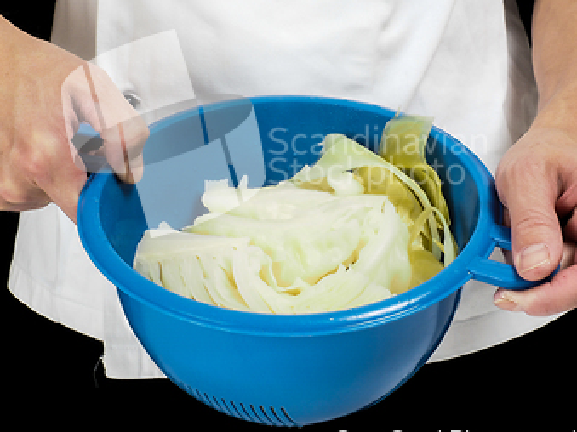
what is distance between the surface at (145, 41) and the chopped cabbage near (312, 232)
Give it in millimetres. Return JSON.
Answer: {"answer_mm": 178}
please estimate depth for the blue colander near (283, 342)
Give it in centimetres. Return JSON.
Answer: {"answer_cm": 68}
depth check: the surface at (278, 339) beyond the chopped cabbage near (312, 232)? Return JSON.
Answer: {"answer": false}
